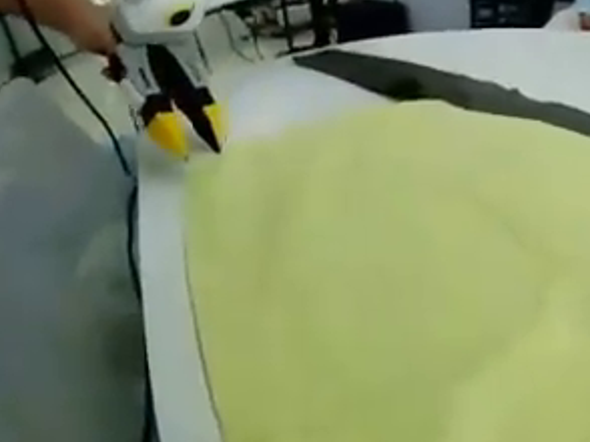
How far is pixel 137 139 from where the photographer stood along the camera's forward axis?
19.64 inches

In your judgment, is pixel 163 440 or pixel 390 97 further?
pixel 390 97

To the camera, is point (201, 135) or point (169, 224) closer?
point (169, 224)

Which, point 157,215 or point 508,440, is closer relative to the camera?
point 508,440

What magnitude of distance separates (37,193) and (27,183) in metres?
0.012

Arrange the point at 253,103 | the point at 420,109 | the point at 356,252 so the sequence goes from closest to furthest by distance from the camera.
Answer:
the point at 356,252
the point at 420,109
the point at 253,103

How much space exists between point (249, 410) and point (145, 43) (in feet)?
1.114

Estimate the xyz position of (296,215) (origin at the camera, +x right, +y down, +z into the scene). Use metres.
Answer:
(0.001, -0.004, 0.299)

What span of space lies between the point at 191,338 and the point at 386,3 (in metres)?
2.708

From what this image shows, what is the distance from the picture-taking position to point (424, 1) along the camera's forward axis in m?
2.180

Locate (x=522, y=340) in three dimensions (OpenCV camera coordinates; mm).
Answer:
(115, 56, 185)

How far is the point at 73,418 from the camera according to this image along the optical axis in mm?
183

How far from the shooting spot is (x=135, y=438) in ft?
0.634

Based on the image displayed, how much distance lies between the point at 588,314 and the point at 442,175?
0.510 feet

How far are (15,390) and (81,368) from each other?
0.047 meters

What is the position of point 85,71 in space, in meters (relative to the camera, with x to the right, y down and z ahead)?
(-2.632, -2.017, 4.727)

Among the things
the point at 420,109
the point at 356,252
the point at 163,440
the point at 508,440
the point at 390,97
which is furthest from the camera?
the point at 390,97

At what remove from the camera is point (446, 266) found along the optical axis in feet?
0.774

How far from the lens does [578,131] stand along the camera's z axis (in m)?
0.353

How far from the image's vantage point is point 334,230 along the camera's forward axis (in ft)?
0.917

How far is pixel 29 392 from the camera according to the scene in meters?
0.176

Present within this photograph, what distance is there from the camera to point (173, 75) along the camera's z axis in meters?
0.389

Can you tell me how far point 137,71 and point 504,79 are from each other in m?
0.434
